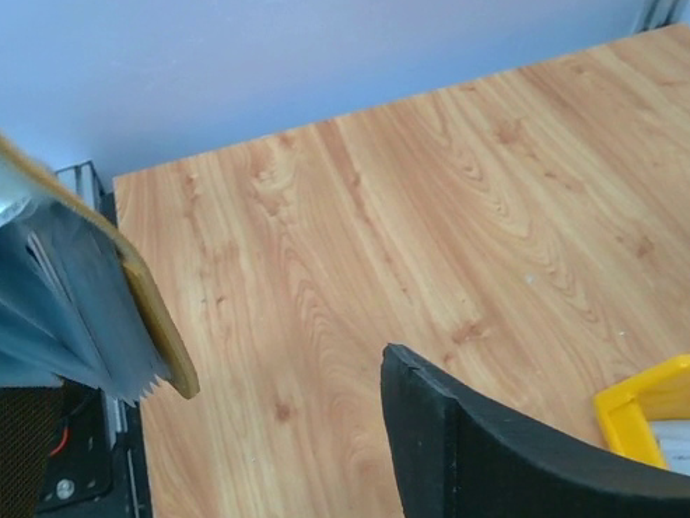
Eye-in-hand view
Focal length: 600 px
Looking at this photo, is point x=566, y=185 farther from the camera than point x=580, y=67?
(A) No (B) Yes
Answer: (A) No
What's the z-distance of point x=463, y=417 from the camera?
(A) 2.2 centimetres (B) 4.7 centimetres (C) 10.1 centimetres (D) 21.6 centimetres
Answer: (C) 10.1 centimetres
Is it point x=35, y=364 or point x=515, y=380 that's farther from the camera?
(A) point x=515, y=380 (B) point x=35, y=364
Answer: (A) point x=515, y=380
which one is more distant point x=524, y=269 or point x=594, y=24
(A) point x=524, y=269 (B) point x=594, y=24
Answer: (B) point x=594, y=24
